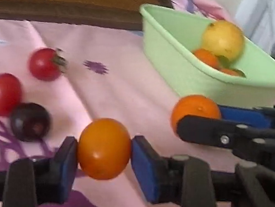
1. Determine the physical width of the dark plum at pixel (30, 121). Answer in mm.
29
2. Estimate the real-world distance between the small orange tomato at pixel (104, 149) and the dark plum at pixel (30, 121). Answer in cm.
7.6
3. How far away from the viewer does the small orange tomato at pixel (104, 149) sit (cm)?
13.9
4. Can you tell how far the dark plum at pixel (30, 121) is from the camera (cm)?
19.8
